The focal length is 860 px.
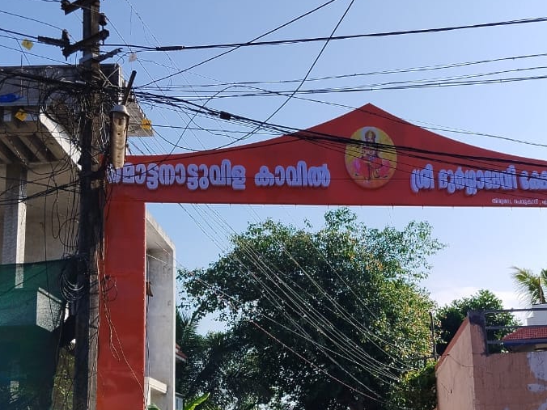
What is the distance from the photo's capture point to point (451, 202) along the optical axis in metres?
9.97

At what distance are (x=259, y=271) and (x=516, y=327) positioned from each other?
13677 millimetres

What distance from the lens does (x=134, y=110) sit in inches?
554

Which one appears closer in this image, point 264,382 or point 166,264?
point 166,264

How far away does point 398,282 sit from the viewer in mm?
33795

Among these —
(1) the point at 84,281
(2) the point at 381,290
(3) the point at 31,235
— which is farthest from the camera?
(2) the point at 381,290

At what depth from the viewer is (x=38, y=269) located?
9031 mm

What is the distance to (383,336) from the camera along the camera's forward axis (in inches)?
1243

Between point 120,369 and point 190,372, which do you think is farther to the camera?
point 190,372

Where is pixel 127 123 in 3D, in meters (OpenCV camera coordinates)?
(-1.49, -0.83, 9.06)

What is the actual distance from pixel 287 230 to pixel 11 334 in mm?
26455

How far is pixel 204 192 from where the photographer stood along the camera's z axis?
9806 millimetres

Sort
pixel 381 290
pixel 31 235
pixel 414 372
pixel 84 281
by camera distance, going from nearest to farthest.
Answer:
pixel 84 281 < pixel 31 235 < pixel 414 372 < pixel 381 290

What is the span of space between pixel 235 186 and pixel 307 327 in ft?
75.3

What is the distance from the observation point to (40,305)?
9157mm

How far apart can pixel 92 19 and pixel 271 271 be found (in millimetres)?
24582

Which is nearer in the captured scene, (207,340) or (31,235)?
(31,235)

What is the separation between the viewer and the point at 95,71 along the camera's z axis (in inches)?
350

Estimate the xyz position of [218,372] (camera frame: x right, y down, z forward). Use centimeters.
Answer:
(-241, 731, 3736)

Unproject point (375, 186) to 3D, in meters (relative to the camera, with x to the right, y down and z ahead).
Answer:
(1.19, -0.22, 9.94)

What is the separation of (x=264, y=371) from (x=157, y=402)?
1390 centimetres

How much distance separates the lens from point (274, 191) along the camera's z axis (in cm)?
988

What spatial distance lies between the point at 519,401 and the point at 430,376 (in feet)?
26.1
